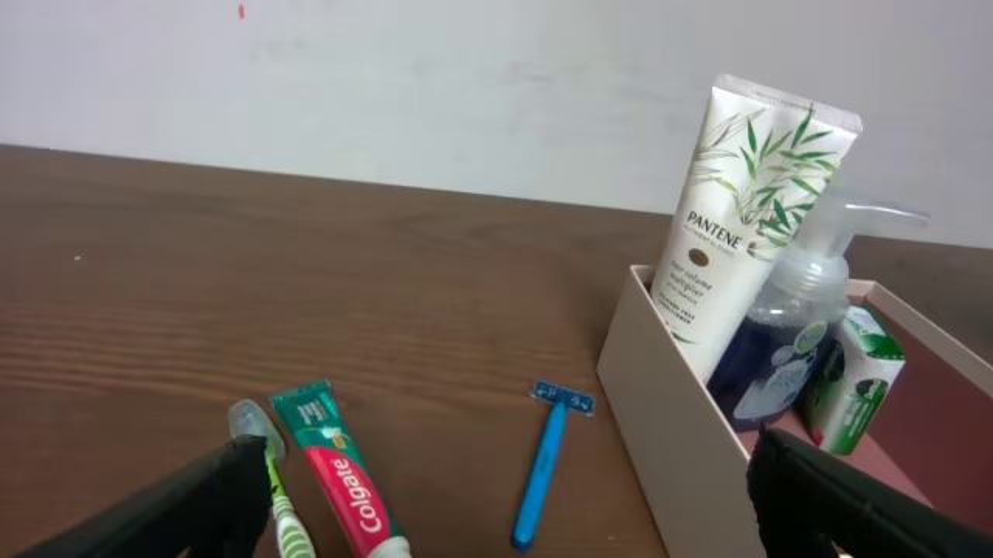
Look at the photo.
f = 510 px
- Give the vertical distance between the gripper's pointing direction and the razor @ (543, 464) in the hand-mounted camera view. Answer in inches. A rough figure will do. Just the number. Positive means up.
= -6
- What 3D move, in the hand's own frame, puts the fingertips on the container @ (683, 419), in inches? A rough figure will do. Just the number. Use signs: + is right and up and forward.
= (4, -4, 5)
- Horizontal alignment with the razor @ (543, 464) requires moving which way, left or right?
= right
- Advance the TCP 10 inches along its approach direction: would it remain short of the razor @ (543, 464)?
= No
